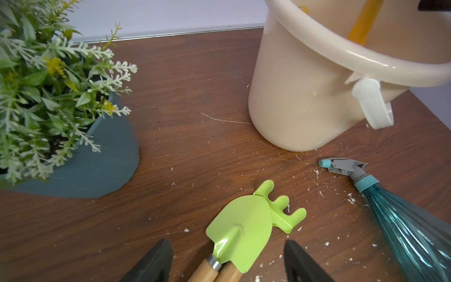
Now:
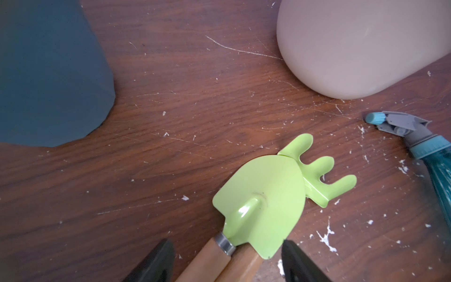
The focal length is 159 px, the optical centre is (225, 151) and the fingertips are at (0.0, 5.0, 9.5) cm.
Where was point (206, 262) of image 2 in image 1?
[200, 277]
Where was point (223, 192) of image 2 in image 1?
[213, 224]
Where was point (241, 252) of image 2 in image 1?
[225, 268]
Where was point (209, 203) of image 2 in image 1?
[203, 233]
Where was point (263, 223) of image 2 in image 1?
[241, 246]
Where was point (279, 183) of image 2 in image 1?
[252, 216]
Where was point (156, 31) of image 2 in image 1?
[167, 112]
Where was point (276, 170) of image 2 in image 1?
[250, 206]
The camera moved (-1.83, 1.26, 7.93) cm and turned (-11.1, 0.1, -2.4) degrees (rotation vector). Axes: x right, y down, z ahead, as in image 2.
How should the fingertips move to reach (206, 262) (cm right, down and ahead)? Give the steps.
In image 1: (200, 277)
Lens distortion: small, but non-square pixels can throw off triangulation
Depth ≈ 13.0 cm
Right of the camera ≈ -1.6 cm
Down from the camera ≈ 8.5 cm
Offset = (right, down, depth) − fingertips = (-1.6, 8.5, 13.0) − (0.0, 5.0, 9.5) = (-1.6, 3.5, 3.5) cm
Between the fingers? no
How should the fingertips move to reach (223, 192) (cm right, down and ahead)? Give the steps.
In image 1: (213, 224)
Lens distortion: small
Corrected for the turn = (213, 224) rotated by (11.1, -0.1, 2.4) degrees = (211, 189)
Shift in x = 211 − 223 = -12 px
Pixels from centre = 211 − 225 = -14 px
Depth = (focal length × move right − pixels from centre × move ahead) / shift = (159 × (-1.83) − (-14) × 7.93) / (-12) = (-290.97 − (-111.02)) / (-12) = -179.95 / (-12) = 15.0 cm
Right of the camera ≈ -0.2 cm
Down from the camera ≈ 3.6 cm
Offset = (right, down, depth) − fingertips = (-0.2, 3.6, 15.0) − (0.0, 5.0, 9.5) = (-0.2, -1.4, 5.5) cm
Between the fingers? no
